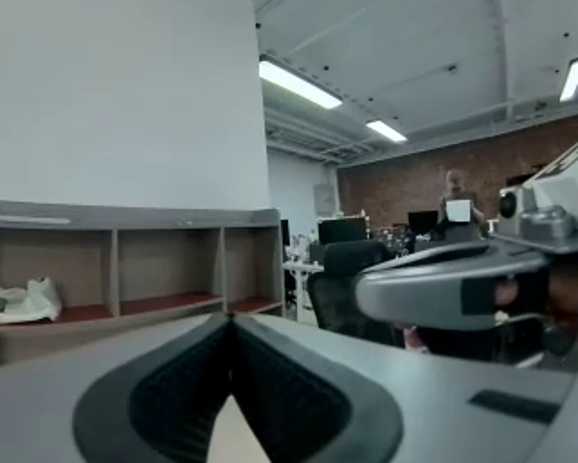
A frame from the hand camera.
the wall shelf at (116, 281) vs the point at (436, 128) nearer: the wall shelf at (116, 281)
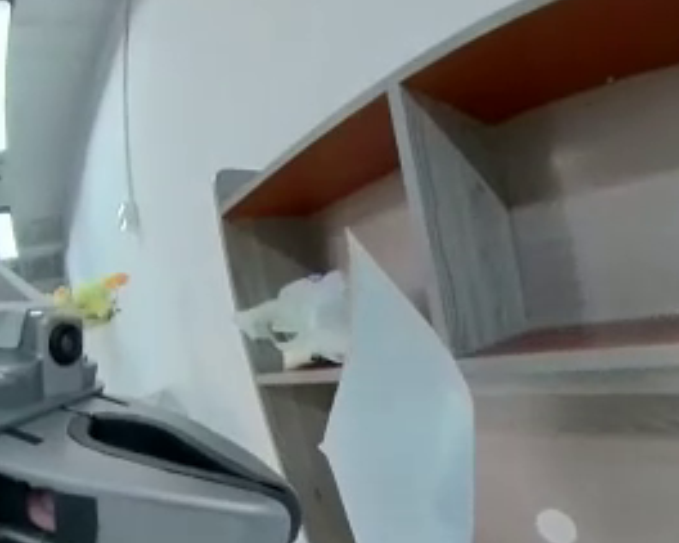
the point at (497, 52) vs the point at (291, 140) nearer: the point at (497, 52)
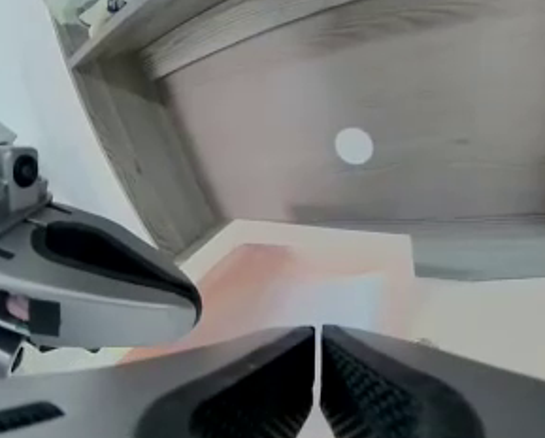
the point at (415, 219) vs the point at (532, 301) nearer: the point at (532, 301)
